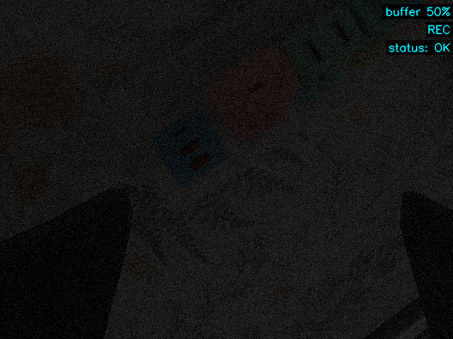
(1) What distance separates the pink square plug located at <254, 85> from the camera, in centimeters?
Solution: The camera is separated from the pink square plug located at <254, 85> by 21.9 cm.
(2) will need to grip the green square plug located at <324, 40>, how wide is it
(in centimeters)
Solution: The real width of the green square plug located at <324, 40> is roughly 2.5 cm.
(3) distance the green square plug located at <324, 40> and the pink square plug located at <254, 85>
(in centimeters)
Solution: Going straight from the green square plug located at <324, 40> to the pink square plug located at <254, 85> covers 4.2 cm.
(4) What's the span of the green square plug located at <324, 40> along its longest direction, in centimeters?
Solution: The true length of the green square plug located at <324, 40>, not its pixel size, is 3.9 cm.
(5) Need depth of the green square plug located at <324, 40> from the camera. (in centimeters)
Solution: The z-distance from the camera to the green square plug located at <324, 40> is 22.1 cm.
